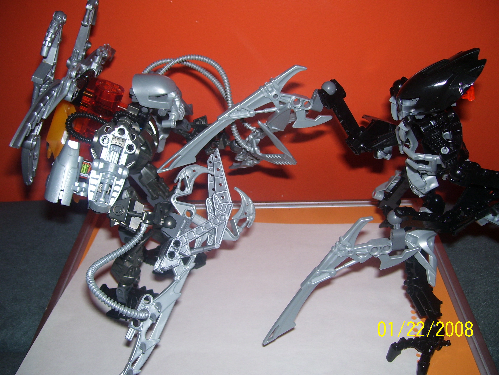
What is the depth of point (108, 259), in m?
0.337
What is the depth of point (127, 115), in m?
0.445
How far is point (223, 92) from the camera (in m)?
0.449
